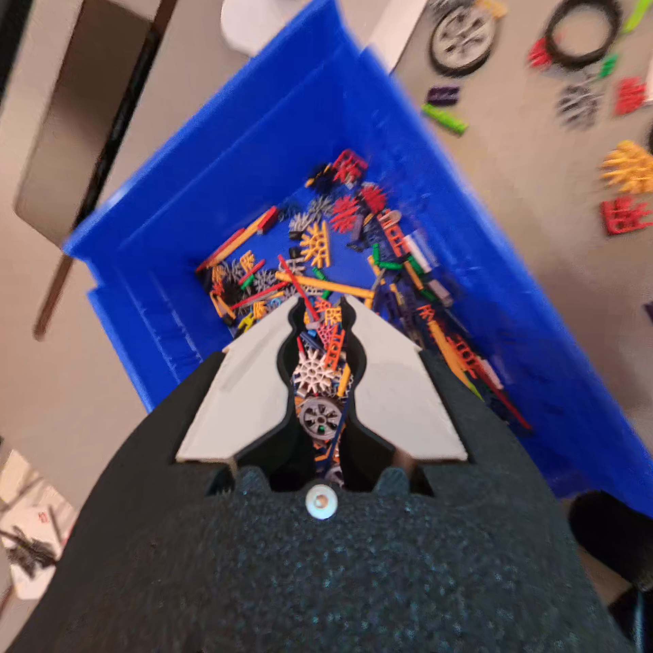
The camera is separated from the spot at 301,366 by 0.235m.
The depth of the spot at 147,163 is 0.157m.
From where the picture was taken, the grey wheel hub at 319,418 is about 0.238m away.
